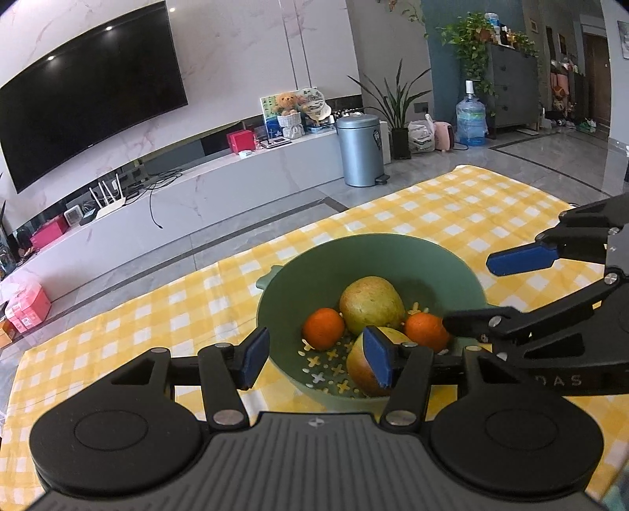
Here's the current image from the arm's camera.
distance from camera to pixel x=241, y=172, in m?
1.535 metres or so.
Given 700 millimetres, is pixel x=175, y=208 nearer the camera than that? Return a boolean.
False
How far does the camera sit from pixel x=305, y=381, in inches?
Estimated at 10.2 inches.
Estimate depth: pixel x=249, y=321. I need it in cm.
Its depth is about 35.5 centimetres.
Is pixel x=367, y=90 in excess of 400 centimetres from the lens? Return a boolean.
False
